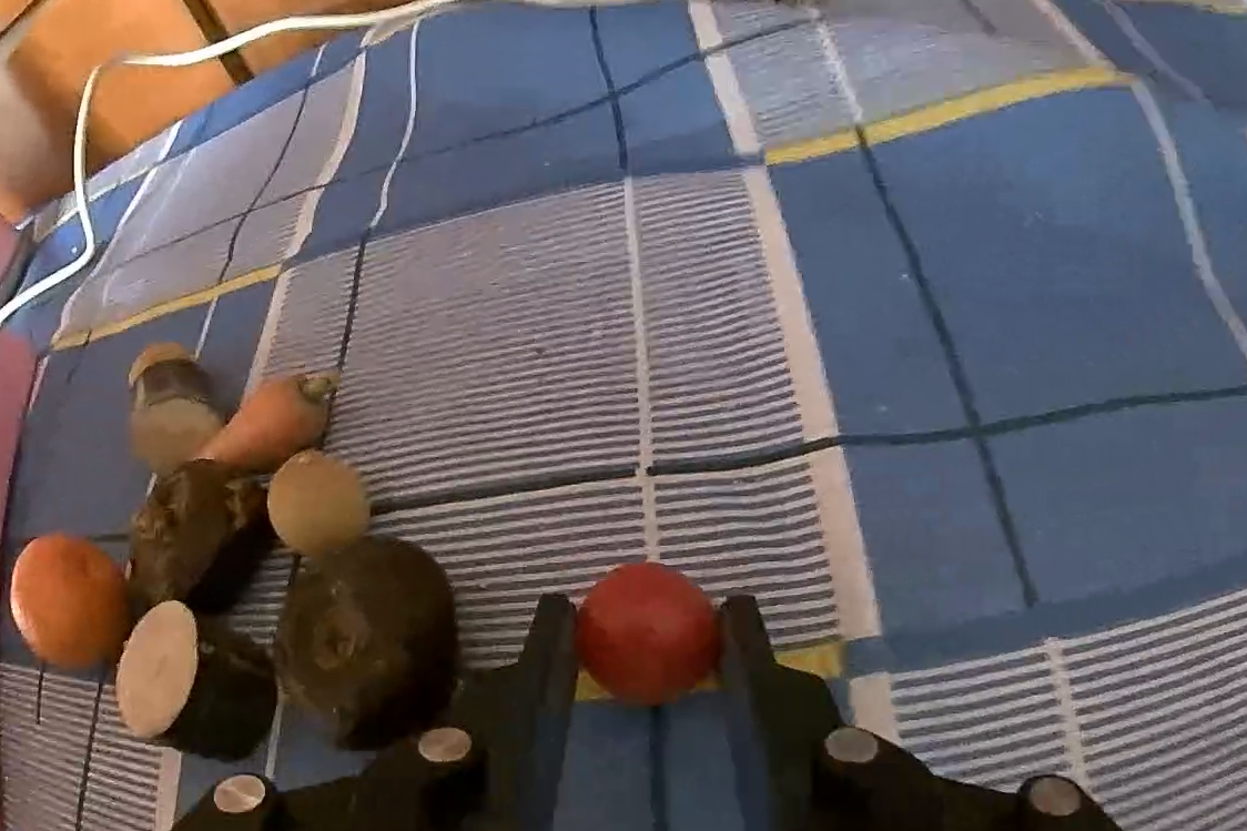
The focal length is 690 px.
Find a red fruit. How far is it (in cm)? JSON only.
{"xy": [647, 634], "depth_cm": 10.8}
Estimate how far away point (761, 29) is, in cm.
19.9
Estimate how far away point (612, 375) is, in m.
0.167
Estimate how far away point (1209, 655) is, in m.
0.099
